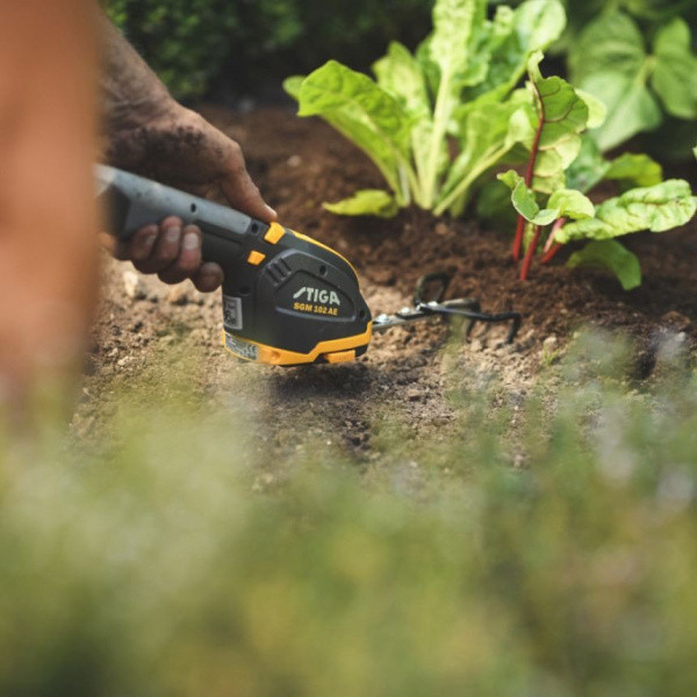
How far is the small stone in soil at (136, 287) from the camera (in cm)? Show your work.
Endpoints: (128, 270), (139, 300)
Real span ≈ 10.1 cm
Span in pixels = sqrt((139 - 128)^2 + (300 - 270)^2) = 32 px
Focal length ≈ 930 px
Depth = focal length * real span / span in pixels = 930 * 10.1 / 32 = 293.5 cm
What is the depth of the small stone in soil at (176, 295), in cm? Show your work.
Endpoints: (178, 284), (178, 305)
Real span ≈ 6.7 cm
Span in pixels = 305 - 284 = 21 px
Depth = focal length * real span / span in pixels = 930 * 6.7 / 21 = 296.7 cm
